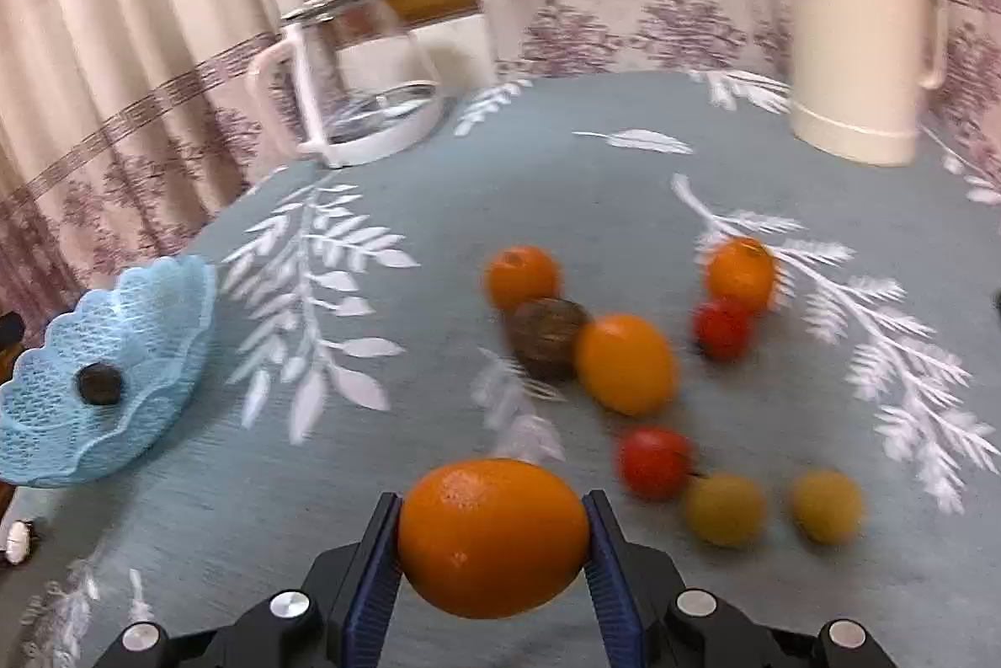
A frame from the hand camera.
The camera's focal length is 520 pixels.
### To push the orange @ (495, 537) toward the red tomato @ (654, 457), which side of the orange @ (495, 537) does my hand go on, left or right, from the camera's view?
(A) right
(B) left
B

### If the camera image is displayed rotated a half-turn, which side, right or left, would the orange @ (495, 537) be on relative to the red tomato @ (654, 457)?
(A) left
(B) right
B

### Would it be incorrect to say the red tomato @ (654, 457) sits farther from the lens than the orange @ (495, 537)?
(A) no
(B) yes
A

### Of the statements the orange @ (495, 537) is nearer or the red tomato @ (654, 457) is nearer, regarding closeness to the lens, which one is an error?
(A) the orange is nearer
(B) the red tomato is nearer
B

